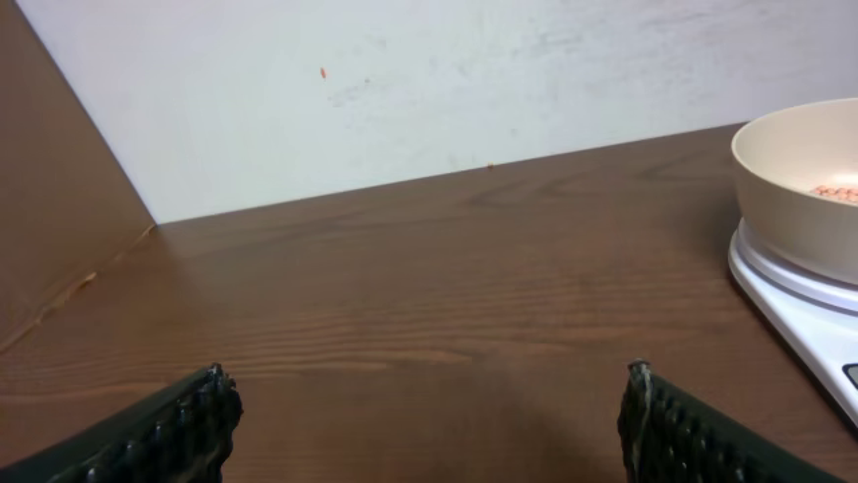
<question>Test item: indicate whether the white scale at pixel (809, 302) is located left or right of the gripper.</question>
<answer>right</answer>
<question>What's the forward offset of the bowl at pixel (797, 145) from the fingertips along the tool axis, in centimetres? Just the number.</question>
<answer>25.7</answer>
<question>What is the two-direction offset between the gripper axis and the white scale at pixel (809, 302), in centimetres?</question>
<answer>right 23.5; down 7.9</answer>
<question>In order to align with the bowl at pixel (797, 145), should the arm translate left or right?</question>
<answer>right</answer>
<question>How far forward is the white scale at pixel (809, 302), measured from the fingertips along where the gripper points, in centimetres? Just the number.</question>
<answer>15.4</answer>
